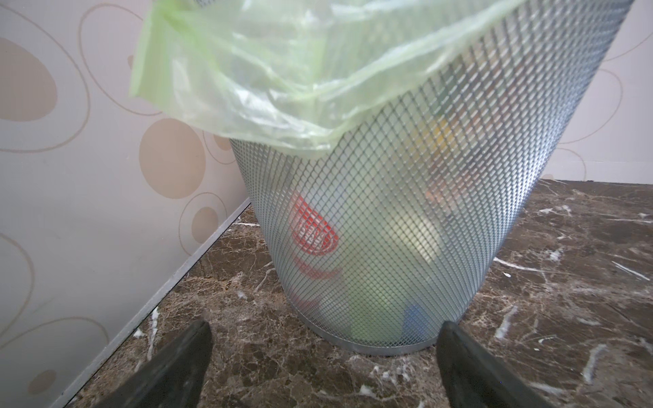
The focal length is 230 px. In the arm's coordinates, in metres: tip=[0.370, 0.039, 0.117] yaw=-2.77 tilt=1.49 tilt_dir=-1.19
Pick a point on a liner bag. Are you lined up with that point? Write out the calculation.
Liner bag: at (282, 70)
Spot straight below the gripper: below the picture
Gap right in the picture ≈ -0.004 m
Gap up in the picture ≈ 0.012 m
Picture right, in the arm's axes = (cos(yaw), sin(yaw)) = (cos(-2.77), sin(-2.77)) = (-0.932, -0.363)
Picture up, in the arm's axes = (-sin(yaw), cos(yaw)) = (0.363, -0.932)
Move = gap right × picture right + gap up × picture up = -0.004 × (-0.932, -0.363) + 0.012 × (0.363, -0.932) = (0.008, -0.010) m
New position = tip + move = (0.370, 0.039) + (0.008, -0.010) = (0.378, 0.029) m
Length of the move = √(0.008² + (-0.010)²) = 0.013 m
Lined up (within 0.02 m)? 0.013 < 0.02, so yes
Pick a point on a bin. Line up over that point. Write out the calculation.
Bin: at (388, 212)
Spot straight below the gripper: below the picture
Gap right in the picture ≈ 0.033 m
Gap up in the picture ≈ 0.035 m
Picture right, in the arm's axes = (cos(yaw), sin(yaw)) = (cos(-2.77), sin(-2.77)) = (-0.932, -0.363)
Picture up, in the arm's axes = (-sin(yaw), cos(yaw)) = (0.363, -0.932)
Move = gap right × picture right + gap up × picture up = 0.033 × (-0.932, -0.363) + 0.035 × (0.363, -0.932) = (-0.018, -0.045) m
New position = tip + move = (0.370, 0.039) + (-0.018, -0.045) = (0.352, -0.006) m
Length of the move = √((-0.018)² + (-0.045)²) = 0.048 m
Lined up already (within 0.02 m)? 0.048 ≥ 0.02, so no
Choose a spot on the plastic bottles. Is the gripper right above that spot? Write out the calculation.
Plastic bottles: at (314, 229)
Spot straight below the gripper: below the picture
Gap right in the picture ≈ -0.003 m
Gap up in the picture ≈ 0.041 m
Picture right, in the arm's axes = (cos(yaw), sin(yaw)) = (cos(-2.77), sin(-2.77)) = (-0.932, -0.363)
Picture up, in the arm's axes = (-sin(yaw), cos(yaw)) = (0.363, -0.932)
Move = gap right × picture right + gap up × picture up = -0.003 × (-0.932, -0.363) + 0.041 × (0.363, -0.932) = (0.018, -0.037) m
New position = tip + move = (0.370, 0.039) + (0.018, -0.037) = (0.388, 0.002) m
Length of the move = √(0.018² + (-0.037)²) = 0.041 m
Lined up (within 0.02 m)? 0.041 ≥ 0.02, so no
